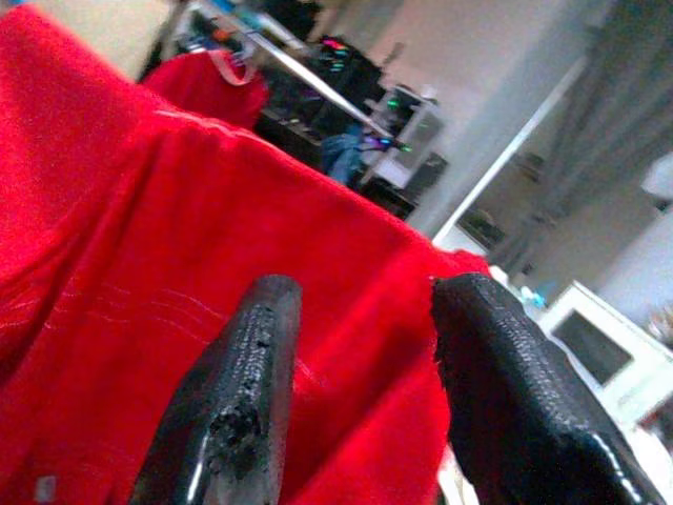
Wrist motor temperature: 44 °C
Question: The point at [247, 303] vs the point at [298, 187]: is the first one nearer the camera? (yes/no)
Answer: Yes

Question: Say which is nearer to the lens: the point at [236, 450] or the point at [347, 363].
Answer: The point at [236, 450]

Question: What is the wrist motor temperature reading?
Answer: The wrist motor temperature is 44 °C.

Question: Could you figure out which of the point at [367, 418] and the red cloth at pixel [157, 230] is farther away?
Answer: The red cloth at pixel [157, 230]

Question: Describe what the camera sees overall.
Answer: A large piece of bright red fabric fills much of the view, with two dark, shiny gripper fingers in front of it. Behind it is a blurry, tilted view of a room with a metal rail, dark equipment with small coloured lights, and a grey curtain at the right.

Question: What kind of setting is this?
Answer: An indoor room with electronic equipment

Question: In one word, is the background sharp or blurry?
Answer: Blurry

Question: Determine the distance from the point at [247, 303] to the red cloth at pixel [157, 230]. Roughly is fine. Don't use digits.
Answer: Three inches

